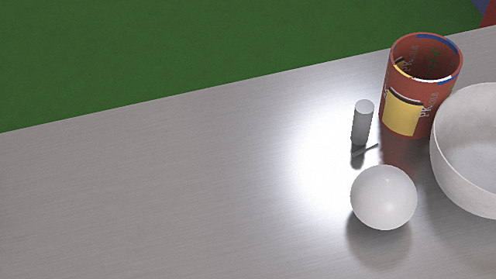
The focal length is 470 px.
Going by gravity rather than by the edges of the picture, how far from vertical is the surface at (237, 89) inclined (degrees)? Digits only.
90
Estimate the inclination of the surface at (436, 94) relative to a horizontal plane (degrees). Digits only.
89
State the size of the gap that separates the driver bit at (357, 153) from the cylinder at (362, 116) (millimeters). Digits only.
4
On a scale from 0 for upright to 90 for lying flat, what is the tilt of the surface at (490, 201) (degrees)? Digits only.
4
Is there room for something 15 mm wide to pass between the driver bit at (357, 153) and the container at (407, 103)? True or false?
True.
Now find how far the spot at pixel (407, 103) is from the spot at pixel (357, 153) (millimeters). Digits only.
81
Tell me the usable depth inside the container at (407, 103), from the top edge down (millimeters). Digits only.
98
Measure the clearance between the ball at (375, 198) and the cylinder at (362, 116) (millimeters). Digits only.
55
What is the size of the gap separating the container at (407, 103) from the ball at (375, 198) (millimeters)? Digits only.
71
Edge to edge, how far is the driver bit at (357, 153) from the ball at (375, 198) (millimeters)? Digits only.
45
